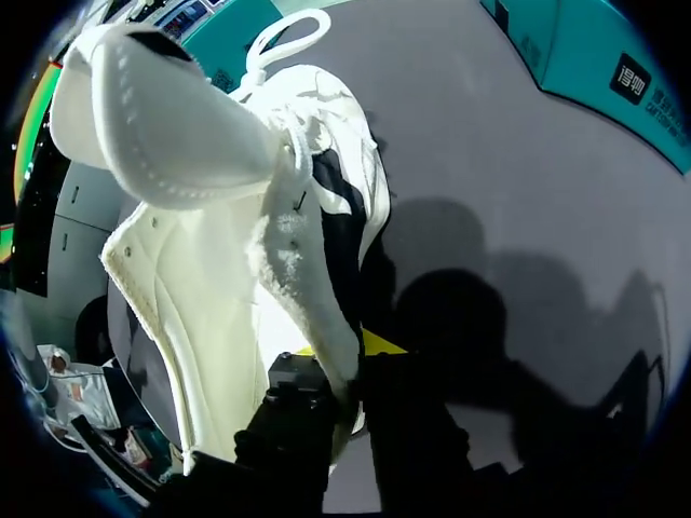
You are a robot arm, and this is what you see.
Checking: how far is the point at x=445, y=199 from my camera right now in centimetres? Number only. -> 14.3
Can you measure the point at x=533, y=165 to the point at x=468, y=271 in centimetres? Number only. -> 9.9
How far into the scene is the point at x=514, y=220, counting from the camera in centimetres? Number only. -> 12.3
What's the z-distance of the point at x=470, y=276 from the camera in centimetres? Number only. -> 12.9
For this image, determine the depth of the point at x=444, y=133. In centimetres, please. Number only. -> 15.1
Between the point at x=470, y=276 and the point at x=445, y=199, how far is it in centimetres? Number only. -> 5.4
Estimate, in the real 3D scene, the distance from the point at x=514, y=220 to the point at x=444, y=133. In centimetres, please. Number only. -> 8.4
quick q: the point at x=468, y=271 under 9 cm from the cam? (Y/N) -> N
